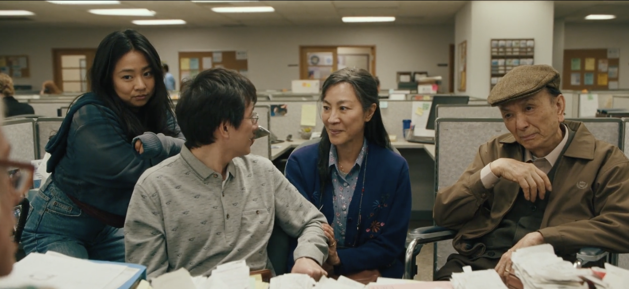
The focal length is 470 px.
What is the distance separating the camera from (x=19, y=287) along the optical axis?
43 centimetres

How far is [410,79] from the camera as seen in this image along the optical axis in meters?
10.3

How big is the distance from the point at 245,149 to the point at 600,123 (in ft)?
5.02

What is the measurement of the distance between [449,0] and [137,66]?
6654mm

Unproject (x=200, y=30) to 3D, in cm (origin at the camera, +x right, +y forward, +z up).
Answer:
(-258, 1078, 259)

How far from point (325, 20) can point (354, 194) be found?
852 cm

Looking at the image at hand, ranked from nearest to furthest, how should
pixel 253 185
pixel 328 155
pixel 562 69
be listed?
1. pixel 253 185
2. pixel 328 155
3. pixel 562 69

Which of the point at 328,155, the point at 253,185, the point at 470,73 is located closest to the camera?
the point at 253,185

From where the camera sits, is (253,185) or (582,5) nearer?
(253,185)

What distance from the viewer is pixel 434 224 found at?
2090 mm

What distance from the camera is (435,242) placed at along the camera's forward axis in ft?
6.51

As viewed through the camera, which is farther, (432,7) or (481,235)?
(432,7)

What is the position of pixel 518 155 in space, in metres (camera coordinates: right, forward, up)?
(0.66, 1.55, -0.04)

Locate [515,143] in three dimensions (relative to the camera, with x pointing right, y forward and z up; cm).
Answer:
(66, 156, 0)

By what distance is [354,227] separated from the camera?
158 cm

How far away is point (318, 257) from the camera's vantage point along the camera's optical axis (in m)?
1.27

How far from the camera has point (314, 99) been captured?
446cm

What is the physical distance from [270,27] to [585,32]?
6.71 m

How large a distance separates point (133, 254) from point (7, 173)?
2.79 ft

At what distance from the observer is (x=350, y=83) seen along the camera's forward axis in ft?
5.39

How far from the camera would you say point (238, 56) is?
10.9 meters

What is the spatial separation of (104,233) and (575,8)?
344 inches
